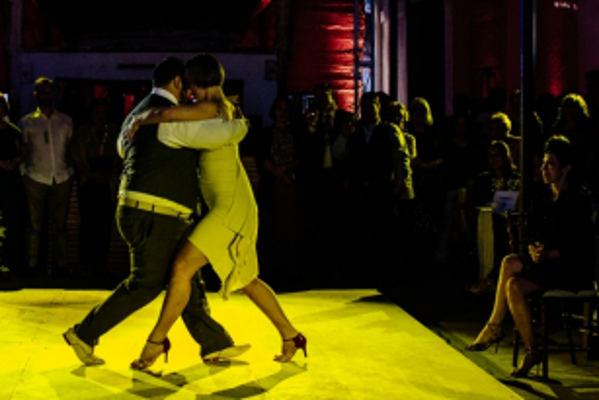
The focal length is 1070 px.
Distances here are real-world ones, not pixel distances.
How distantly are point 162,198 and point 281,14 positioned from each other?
12.7 metres

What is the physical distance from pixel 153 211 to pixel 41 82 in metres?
3.95

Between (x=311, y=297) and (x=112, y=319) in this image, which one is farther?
(x=311, y=297)

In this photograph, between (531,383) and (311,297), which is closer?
(531,383)

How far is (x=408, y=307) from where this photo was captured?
8343 mm

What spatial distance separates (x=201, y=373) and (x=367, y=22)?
646 inches

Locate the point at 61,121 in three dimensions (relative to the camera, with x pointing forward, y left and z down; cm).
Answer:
(935, 212, -69)

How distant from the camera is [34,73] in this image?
15.5 meters

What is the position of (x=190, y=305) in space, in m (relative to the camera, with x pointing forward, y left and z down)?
(6.00, 0.61, 0.59)

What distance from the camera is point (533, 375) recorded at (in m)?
6.22

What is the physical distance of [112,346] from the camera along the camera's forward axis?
6.39 m

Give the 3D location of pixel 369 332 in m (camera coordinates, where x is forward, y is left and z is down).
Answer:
(6.99, -0.44, 0.84)

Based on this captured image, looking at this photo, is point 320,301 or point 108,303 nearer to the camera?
point 108,303

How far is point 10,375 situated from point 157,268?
972 mm

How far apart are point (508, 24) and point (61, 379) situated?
12866mm

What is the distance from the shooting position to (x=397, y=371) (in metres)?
5.94

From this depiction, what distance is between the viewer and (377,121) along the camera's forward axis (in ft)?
33.1

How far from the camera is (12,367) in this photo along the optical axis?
5.79m

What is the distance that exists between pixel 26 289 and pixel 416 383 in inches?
159

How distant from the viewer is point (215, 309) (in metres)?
7.81

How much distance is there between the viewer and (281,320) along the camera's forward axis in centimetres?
593
